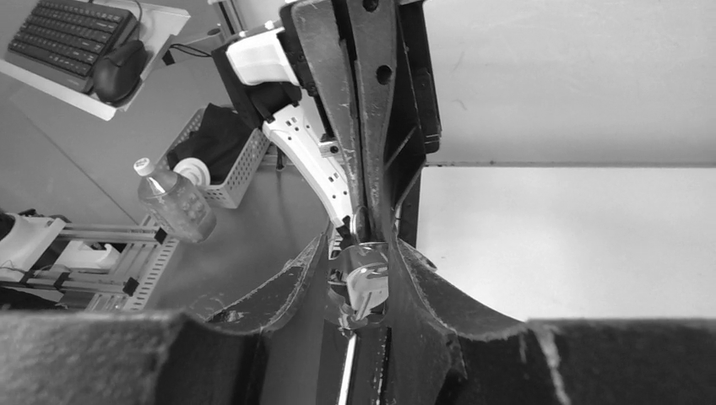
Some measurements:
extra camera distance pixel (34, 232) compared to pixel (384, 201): 603 millimeters.
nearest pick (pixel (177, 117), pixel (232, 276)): Pixel (232, 276).
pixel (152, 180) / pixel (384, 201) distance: 611 millimeters.
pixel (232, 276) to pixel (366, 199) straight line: 595 millimeters.
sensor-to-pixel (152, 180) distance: 648 millimeters.
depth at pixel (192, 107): 1065 millimeters.
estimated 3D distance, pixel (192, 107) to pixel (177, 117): 86 millimeters.
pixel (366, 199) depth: 172 millimeters.
